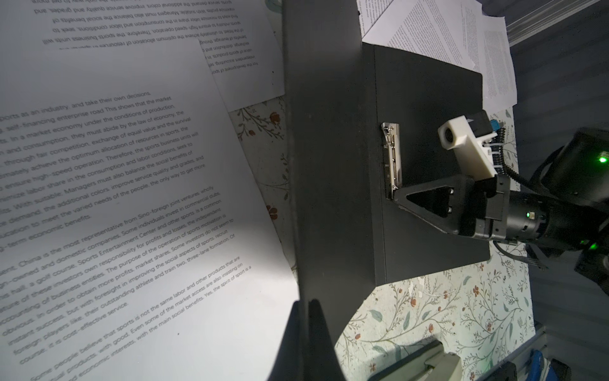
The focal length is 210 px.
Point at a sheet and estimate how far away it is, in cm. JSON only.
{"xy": [147, 279], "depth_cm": 16.2}
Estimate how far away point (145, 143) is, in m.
0.167
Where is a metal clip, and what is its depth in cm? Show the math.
Location: (390, 129)
Opposite edges: (389, 123), (393, 191)
Size in pixels = √((393 - 389)² + (191 - 123)²) = 68 px
True size ≈ 8.9 cm
Depth = focal length × true size / size in pixels = 210 × 8.9 / 68 = 27.5 cm
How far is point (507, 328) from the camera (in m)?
0.436
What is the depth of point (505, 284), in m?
0.449
